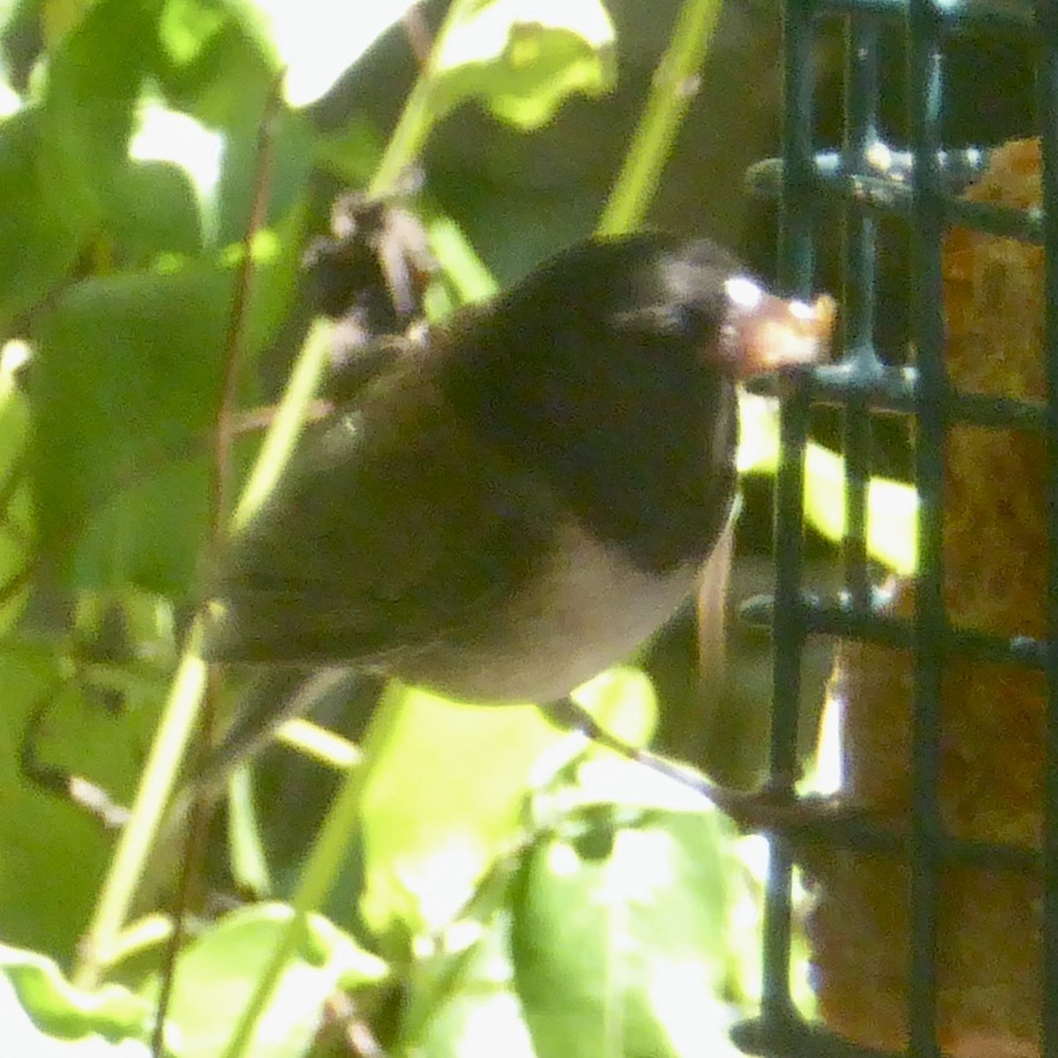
In this image, is the bird narrower than 10 cm?

Yes

Need depth of the green leaf at 138,412 from the camera. I need it in cm. Leave out the unit.

37.8

Let me know the depth of the bird. I need it in cm. Leave out the unit.

35.0

Estimate the actual length of the green leaf at 138,412. I need it in cm. Leave out the unit.

7.2

